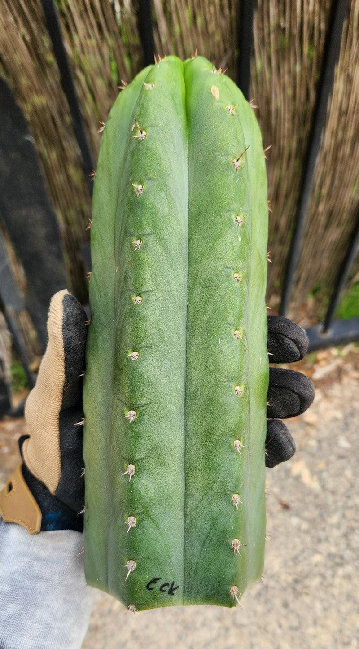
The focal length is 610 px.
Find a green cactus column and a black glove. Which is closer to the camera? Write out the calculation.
Green cactus column: pixel (177, 344), depth ≈ 25.4 cm
Black glove: pixel (285, 387), depth ≈ 31.2 cm
Comparison: 25.4 < 31.2
Answer: green cactus column
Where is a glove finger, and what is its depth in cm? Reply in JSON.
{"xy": [58, 392], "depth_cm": 29.6}
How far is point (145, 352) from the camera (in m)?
0.25
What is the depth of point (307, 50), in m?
0.36
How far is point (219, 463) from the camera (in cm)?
25.4
